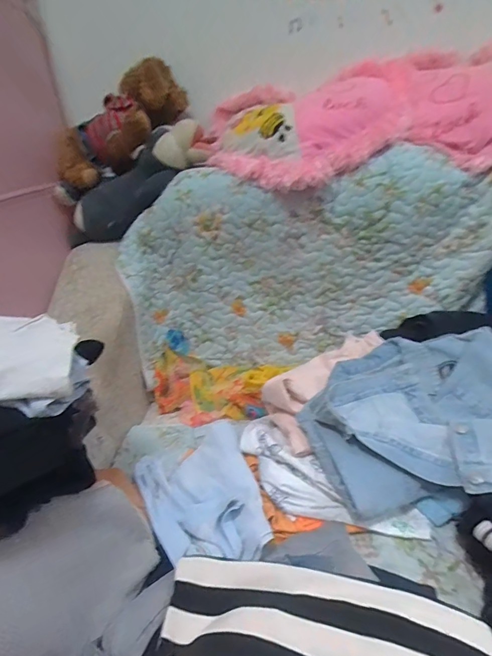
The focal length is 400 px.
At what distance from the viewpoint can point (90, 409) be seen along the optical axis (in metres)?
0.565

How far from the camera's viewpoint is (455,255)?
0.831m

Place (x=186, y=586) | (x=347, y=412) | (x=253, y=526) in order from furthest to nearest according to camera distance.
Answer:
(x=347, y=412) > (x=253, y=526) > (x=186, y=586)

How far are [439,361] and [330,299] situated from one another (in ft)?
0.892

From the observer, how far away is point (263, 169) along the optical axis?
800 mm

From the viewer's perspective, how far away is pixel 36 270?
0.883 m

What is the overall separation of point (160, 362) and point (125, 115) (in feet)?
1.872

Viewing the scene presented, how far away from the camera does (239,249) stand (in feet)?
2.933

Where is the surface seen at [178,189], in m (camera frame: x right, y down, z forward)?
(-0.148, -0.306, 0.877)

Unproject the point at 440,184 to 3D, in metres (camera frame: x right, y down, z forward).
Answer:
(0.370, -0.273, 0.760)

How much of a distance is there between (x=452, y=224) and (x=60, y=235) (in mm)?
797

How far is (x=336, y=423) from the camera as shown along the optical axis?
2.101ft

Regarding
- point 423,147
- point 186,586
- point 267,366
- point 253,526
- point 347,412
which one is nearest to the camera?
point 186,586

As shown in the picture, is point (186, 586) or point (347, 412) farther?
point (347, 412)

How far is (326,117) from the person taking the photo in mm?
756

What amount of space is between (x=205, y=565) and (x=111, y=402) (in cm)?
37.9

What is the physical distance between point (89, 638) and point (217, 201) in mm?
758

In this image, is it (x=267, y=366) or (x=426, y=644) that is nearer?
(x=426, y=644)

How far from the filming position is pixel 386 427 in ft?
2.126

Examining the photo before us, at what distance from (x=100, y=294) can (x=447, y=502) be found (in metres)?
0.790

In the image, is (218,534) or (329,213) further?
(329,213)

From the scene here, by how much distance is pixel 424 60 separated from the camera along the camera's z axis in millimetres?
848

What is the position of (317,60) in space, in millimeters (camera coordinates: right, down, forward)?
(168, -629, 937)
